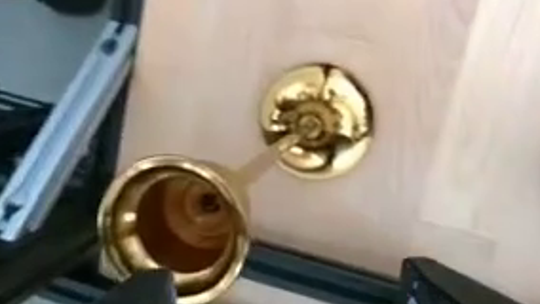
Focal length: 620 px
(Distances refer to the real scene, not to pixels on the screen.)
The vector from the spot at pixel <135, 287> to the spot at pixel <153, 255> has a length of 1.7 inches.
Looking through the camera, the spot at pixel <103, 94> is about 14.1 inches away.
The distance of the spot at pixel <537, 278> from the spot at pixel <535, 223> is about 1.3 inches.
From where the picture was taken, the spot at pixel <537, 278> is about 13.8 inches away.
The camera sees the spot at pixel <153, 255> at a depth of 5.2 inches.
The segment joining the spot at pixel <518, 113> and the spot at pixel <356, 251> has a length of 4.7 inches.
